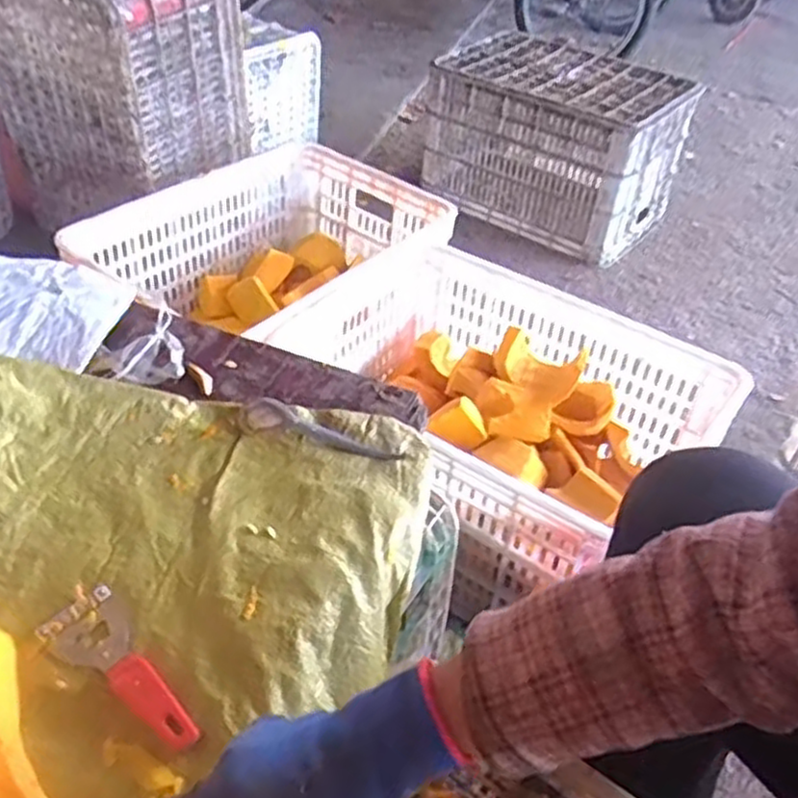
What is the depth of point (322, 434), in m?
0.700
